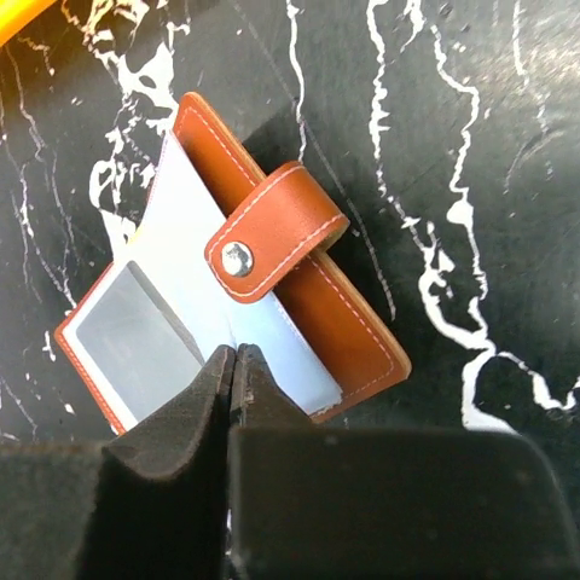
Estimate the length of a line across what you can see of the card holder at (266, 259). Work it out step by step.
Actual size ≈ 10.2 cm
Opposite edges: (175, 119), (384, 388)
Size in pixels = √((384 - 175)² + (388 - 119)²) = 341 px
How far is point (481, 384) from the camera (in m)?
0.160
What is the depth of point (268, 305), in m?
0.153
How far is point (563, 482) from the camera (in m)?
0.154
